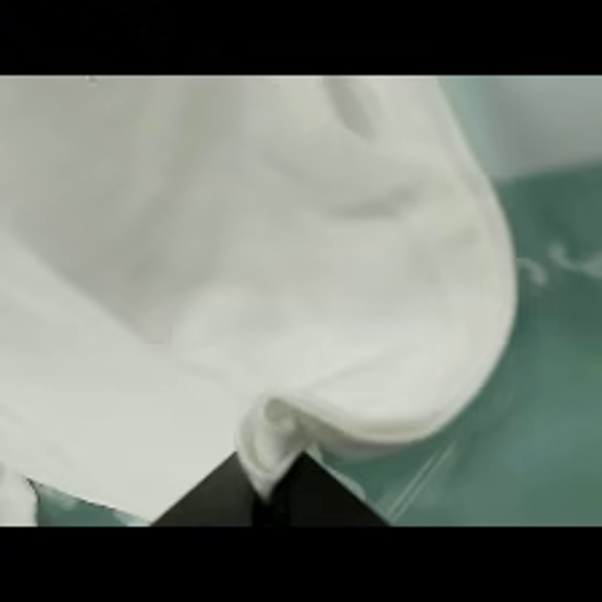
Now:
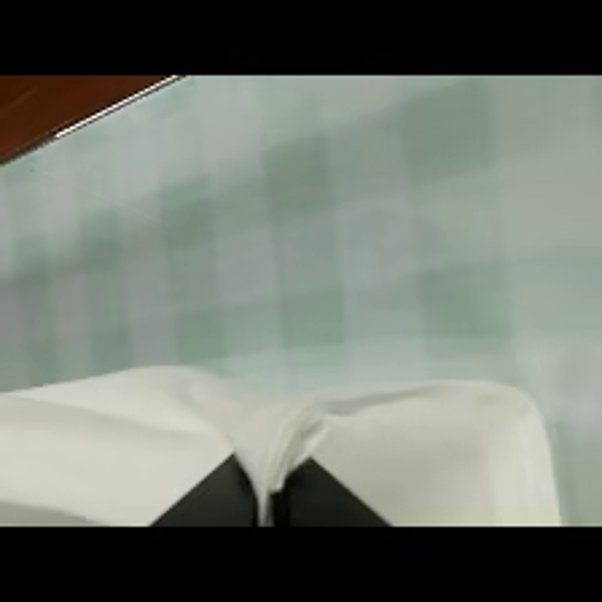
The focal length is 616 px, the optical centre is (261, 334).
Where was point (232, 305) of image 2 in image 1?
out of view
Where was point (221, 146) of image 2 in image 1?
out of view
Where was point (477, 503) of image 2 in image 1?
out of view
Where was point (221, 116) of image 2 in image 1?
out of view
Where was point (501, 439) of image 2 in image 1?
out of view
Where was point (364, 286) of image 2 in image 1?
out of view
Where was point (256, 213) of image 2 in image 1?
out of view
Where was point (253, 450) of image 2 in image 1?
moved
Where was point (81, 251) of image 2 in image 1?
out of view
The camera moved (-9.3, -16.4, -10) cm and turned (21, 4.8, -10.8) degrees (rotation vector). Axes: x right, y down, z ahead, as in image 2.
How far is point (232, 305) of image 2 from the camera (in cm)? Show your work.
In image 1: out of view, so can't triangulate
Depth ~ 36.0 cm
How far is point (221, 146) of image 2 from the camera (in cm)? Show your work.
In image 1: out of view, so can't triangulate
Depth ~ 36.1 cm
